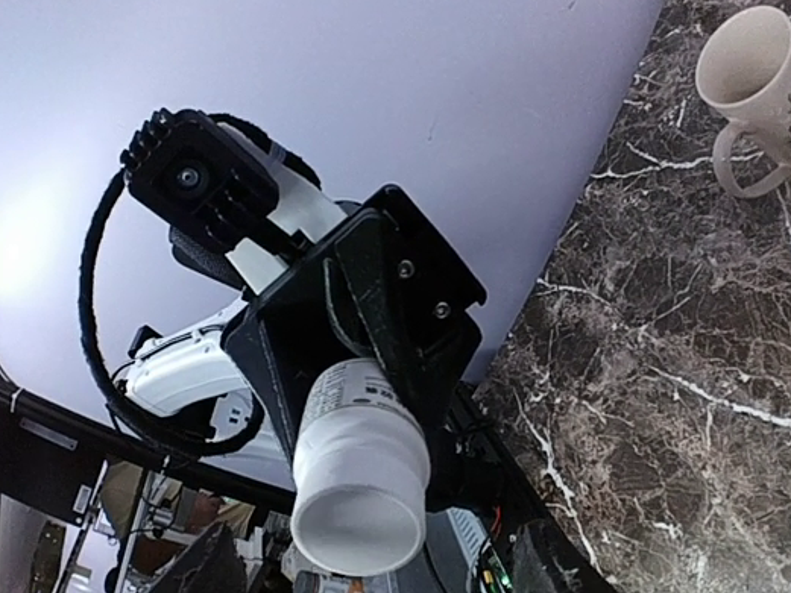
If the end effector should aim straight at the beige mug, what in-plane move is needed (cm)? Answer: Slide 25.9 centimetres to the right and 8.6 centimetres up.
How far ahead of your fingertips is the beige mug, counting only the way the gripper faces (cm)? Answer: Approximately 22.2 centimetres.
